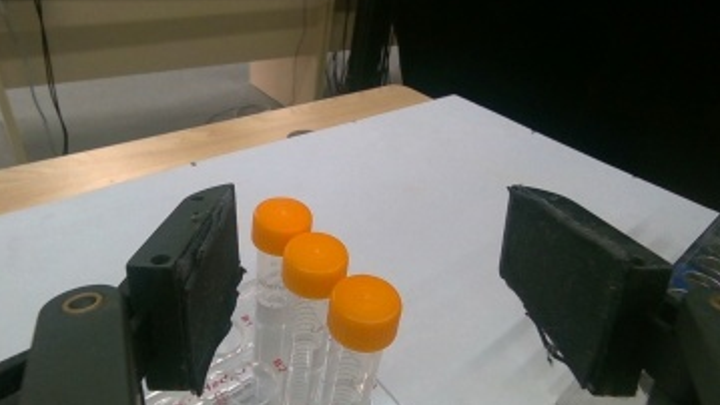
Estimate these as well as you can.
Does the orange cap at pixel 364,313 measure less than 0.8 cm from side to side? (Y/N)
N

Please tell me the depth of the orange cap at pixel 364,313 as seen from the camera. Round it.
The camera is 12 cm from the orange cap at pixel 364,313.

